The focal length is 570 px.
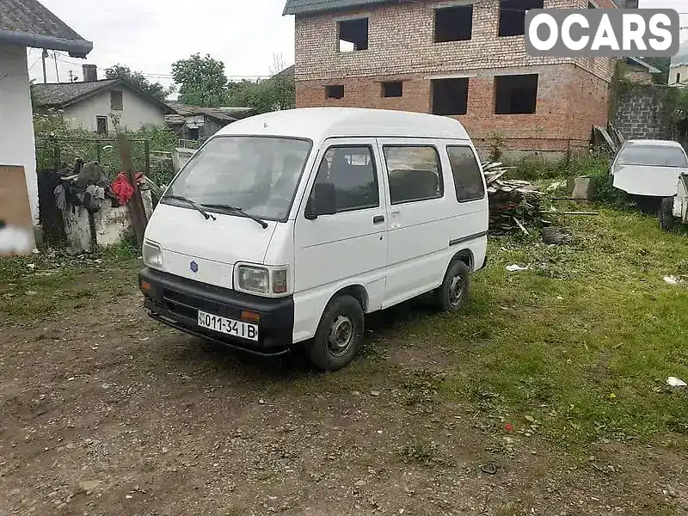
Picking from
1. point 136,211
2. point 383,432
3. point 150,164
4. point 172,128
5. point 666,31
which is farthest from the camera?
point 172,128

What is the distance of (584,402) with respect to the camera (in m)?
4.31

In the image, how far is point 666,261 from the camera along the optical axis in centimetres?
878

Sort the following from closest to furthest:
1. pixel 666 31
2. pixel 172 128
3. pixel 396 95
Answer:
1. pixel 666 31
2. pixel 396 95
3. pixel 172 128

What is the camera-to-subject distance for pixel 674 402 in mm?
4324

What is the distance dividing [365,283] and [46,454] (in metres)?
2.60

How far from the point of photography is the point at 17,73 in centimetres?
757

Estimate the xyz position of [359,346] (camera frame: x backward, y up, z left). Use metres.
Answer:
(-4.93, -0.77, -0.13)

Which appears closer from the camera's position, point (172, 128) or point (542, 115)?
point (542, 115)

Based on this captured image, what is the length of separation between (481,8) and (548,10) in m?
2.15

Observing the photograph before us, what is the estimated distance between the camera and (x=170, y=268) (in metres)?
4.44

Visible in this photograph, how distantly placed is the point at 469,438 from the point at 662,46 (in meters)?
18.6

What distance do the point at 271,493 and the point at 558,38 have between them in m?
18.8

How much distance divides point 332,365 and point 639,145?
1205 centimetres

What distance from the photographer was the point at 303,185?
4.19 m

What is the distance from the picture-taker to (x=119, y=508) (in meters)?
2.96

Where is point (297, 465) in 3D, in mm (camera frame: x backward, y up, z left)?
(-3414, -1253, 278)

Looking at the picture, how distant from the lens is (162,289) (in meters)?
4.46

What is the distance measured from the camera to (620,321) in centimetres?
615

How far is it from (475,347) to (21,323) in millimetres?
4444

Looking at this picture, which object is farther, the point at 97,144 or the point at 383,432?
the point at 97,144

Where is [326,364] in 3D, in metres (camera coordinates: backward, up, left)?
(-4.57, -0.86, 0.14)
